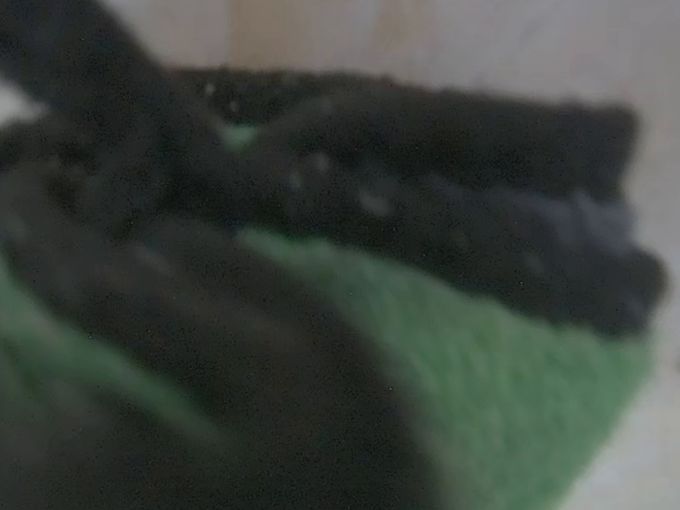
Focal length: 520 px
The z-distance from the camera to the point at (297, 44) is 0.07 m.
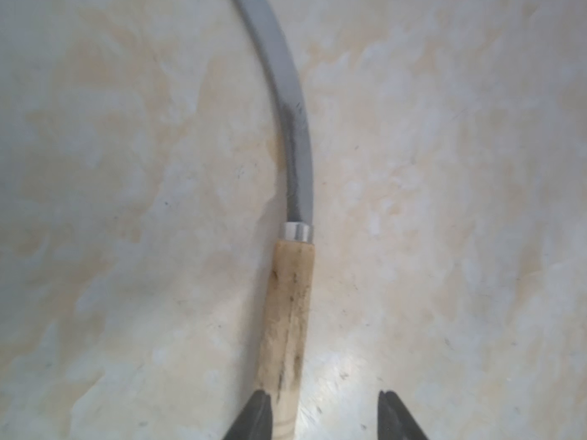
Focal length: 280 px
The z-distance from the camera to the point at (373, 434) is 0.15 m.
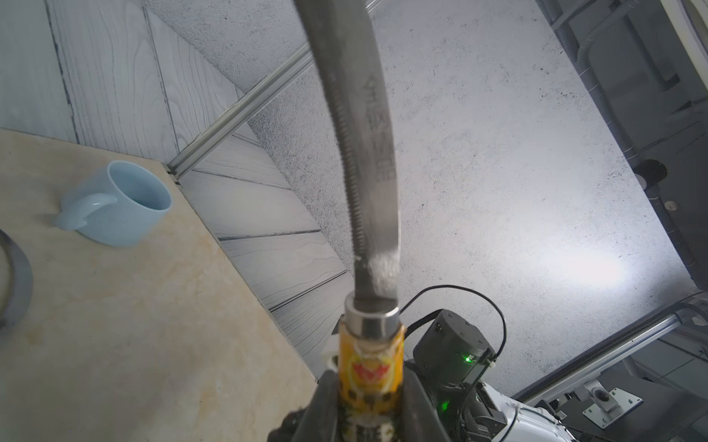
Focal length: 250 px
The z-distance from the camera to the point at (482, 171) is 0.61 m.
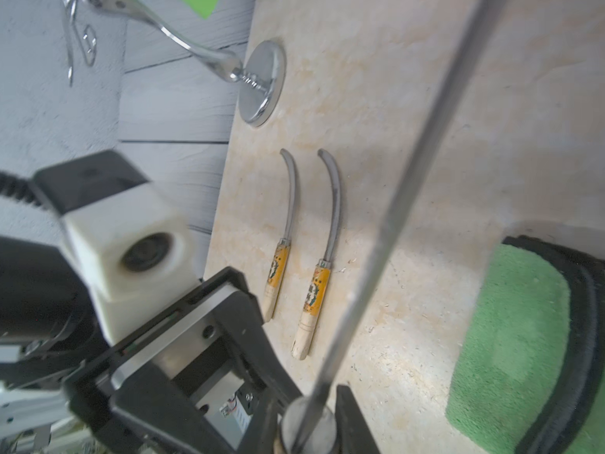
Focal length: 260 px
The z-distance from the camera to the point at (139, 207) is 0.09 m.
